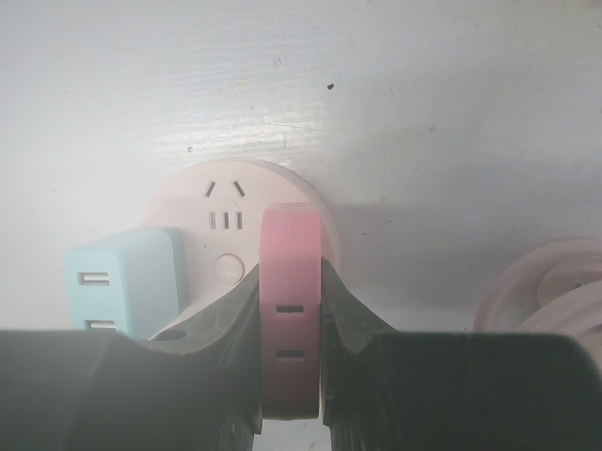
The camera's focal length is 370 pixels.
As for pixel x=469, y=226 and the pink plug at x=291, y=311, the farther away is pixel x=469, y=226.
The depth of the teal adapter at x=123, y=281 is fourteen centimetres.
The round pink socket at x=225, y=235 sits eighteen centimetres from the camera.
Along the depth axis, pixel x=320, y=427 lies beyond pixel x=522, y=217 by three centimetres.
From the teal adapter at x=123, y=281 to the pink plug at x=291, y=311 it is seven centimetres.
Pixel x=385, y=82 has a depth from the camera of seventeen centimetres.
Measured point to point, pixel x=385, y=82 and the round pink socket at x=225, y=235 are eleven centimetres apart.
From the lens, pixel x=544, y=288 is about seventeen centimetres away.
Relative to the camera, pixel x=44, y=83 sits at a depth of twenty centimetres.
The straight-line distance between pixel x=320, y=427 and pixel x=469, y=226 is fourteen centimetres.
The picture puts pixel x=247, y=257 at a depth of eighteen centimetres.
